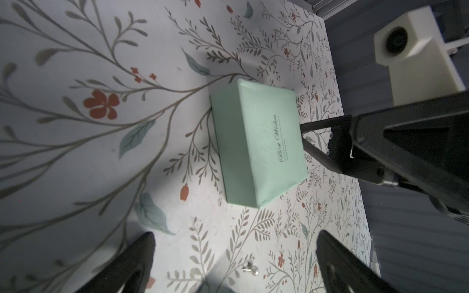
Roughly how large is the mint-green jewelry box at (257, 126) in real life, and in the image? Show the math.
Physical span ≈ 8.8 cm
Endpoints: (250, 81), (269, 202)
Span in the image = √((269 − 250)² + (202 − 81)²) = 122 px
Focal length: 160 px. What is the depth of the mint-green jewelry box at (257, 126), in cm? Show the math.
Distance from the camera = focal length × physical span ÷ span in the image = 160 × 8.8 ÷ 122 = 11.5 cm
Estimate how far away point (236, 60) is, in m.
0.174
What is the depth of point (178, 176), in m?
0.115
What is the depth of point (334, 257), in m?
0.077
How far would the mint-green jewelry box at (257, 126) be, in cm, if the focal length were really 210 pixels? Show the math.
Distance from the camera = focal length × physical span ÷ span in the image = 210 × 8.8 ÷ 122 = 15.1 cm
